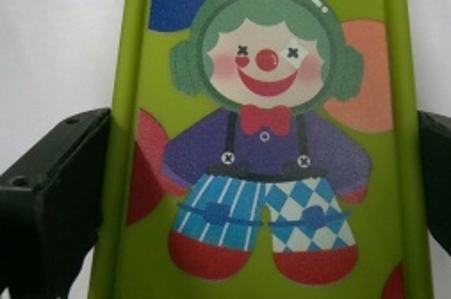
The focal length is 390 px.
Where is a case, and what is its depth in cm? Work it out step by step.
Pixel: (262, 109)
Edges: (113, 101), (414, 101)
Apparent size = 414 - 113 = 301 px
True size ≈ 6.3 cm
Depth = focal length · true size / apparent size = 390 · 6.3 / 301 = 8.2 cm
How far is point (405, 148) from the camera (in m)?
0.077
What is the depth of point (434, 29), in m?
0.139
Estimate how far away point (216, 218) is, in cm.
7.4
